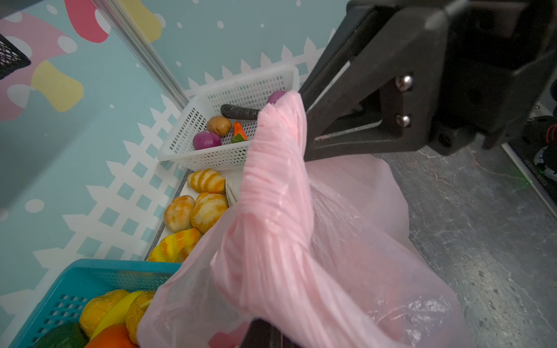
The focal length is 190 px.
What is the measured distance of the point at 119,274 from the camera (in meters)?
0.321

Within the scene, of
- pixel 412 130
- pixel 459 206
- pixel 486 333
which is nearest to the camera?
pixel 412 130

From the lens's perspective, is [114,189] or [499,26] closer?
[499,26]

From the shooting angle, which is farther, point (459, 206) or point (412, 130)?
point (459, 206)

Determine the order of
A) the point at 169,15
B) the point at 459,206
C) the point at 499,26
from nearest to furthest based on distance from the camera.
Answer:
the point at 499,26, the point at 459,206, the point at 169,15

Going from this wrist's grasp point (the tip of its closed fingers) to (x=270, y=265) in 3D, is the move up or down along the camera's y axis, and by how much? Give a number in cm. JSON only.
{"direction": "up", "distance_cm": 1.9}

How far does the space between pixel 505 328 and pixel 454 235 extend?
9.9 cm

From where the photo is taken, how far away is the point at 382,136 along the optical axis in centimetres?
10.9

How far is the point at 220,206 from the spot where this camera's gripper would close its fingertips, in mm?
335

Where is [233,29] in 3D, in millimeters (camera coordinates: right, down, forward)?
(-118, -315, 472)

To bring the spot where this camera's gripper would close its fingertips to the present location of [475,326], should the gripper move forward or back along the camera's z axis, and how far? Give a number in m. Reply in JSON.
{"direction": "forward", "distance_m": 0.130}

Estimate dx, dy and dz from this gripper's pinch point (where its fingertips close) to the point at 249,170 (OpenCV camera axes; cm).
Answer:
(-1.2, -5.0, -1.7)

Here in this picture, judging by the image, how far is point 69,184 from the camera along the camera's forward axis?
1.207 feet

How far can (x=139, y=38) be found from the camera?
1.629ft

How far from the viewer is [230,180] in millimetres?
472

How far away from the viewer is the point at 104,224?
0.411m

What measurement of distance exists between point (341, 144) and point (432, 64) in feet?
0.160

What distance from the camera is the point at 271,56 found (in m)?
0.511

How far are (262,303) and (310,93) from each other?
9.6 cm

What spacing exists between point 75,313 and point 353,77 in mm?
540

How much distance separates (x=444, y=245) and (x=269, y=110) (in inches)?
12.93

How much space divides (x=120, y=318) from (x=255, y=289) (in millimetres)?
376

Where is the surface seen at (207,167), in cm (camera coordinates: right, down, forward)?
(-19.4, -0.1, 50.4)

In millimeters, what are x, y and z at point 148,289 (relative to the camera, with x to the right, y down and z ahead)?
(-236, 201, 343)

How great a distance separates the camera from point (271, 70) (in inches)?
20.95

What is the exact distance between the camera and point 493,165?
31.6cm

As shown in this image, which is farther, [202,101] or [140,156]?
[202,101]
